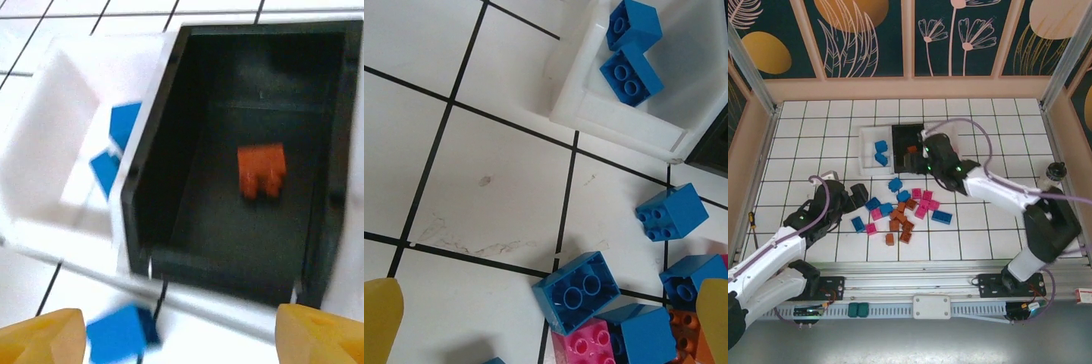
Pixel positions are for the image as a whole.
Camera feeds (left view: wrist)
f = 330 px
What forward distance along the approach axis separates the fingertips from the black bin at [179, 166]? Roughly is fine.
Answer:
17cm
